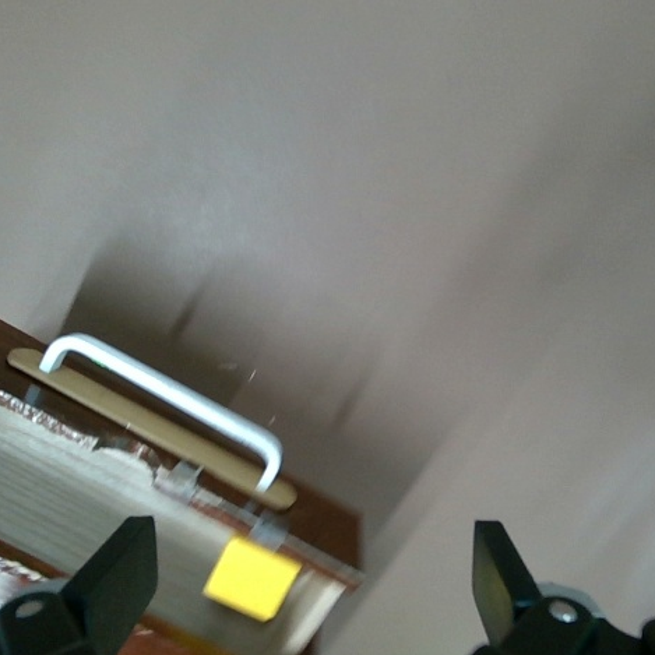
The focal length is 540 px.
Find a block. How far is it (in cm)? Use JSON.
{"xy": [256, 577], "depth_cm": 35.8}
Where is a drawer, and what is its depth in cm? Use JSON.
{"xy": [32, 462], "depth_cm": 39.6}
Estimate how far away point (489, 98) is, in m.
0.44
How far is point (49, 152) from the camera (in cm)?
45.9
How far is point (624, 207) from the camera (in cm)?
45.4
